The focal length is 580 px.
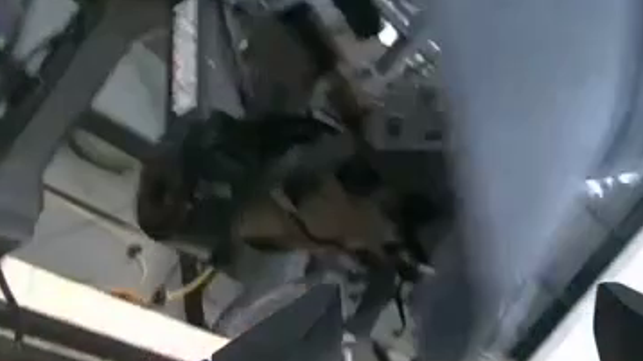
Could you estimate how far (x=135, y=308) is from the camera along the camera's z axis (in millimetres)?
828

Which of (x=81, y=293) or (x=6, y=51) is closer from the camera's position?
(x=81, y=293)

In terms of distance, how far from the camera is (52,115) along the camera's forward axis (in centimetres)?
54.3

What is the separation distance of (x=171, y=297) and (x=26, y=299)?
225.8 cm

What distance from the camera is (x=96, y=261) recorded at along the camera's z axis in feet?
9.044

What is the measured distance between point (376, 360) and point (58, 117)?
3358mm

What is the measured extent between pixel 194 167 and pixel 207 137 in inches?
0.73

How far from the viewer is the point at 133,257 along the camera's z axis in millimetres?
2974

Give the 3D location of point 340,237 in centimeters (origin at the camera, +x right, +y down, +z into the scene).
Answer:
(1.0, 2.7, 27.9)

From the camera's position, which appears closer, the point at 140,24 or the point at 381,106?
the point at 381,106

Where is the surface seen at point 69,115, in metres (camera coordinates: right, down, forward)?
(-0.213, -0.055, 0.549)

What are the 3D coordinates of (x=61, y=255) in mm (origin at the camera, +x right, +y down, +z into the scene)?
(-1055, 318, 2616)

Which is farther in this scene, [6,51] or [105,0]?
[6,51]

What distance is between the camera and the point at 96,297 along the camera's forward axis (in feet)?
2.609

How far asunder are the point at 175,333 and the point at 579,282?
5.064 meters

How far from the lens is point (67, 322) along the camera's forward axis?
70.4 cm

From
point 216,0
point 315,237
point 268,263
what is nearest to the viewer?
point 315,237

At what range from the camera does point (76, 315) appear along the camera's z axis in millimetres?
737

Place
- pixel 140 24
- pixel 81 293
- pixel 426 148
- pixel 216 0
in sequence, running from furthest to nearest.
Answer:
pixel 81 293 > pixel 140 24 > pixel 216 0 > pixel 426 148

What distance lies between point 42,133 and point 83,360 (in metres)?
0.265

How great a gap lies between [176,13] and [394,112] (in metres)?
0.273

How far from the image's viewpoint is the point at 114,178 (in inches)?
142.01

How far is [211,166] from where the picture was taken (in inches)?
13.44
